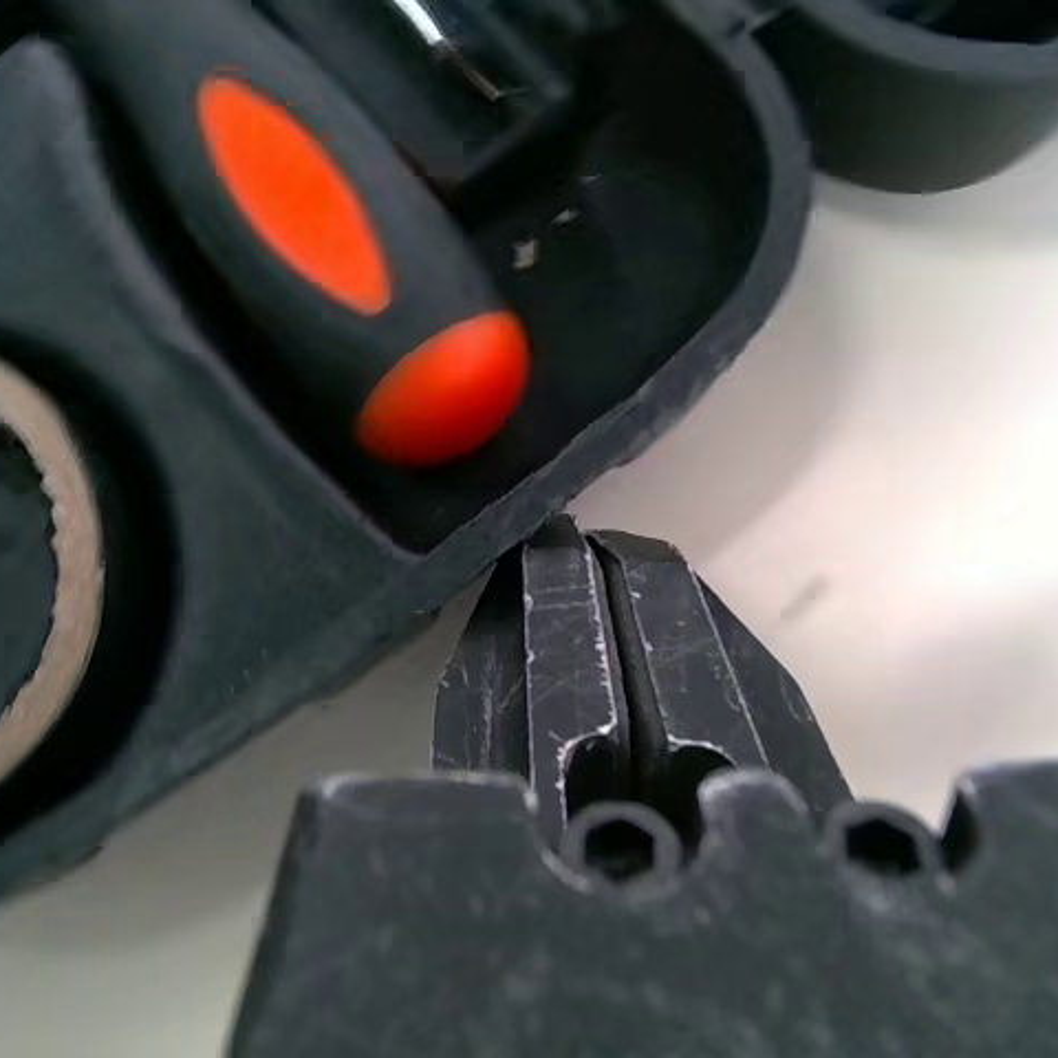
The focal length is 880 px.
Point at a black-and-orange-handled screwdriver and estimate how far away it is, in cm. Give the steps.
Pixel: (314, 245)
Opposite edges: (212, 261), (385, 139)
Size in the image = sqrt((385 - 212)**2 + (261 - 139)**2) = 212 px
True size ~ 2.5 cm
Distance = focal length * true size / size in the image = 880 * 2.5 / 212 = 10.4 cm
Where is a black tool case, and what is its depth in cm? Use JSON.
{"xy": [702, 375], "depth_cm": 8.6}
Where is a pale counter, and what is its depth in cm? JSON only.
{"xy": [1017, 439], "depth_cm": 11.3}
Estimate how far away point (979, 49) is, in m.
0.110
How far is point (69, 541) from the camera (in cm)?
9.2
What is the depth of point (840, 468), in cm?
11.2
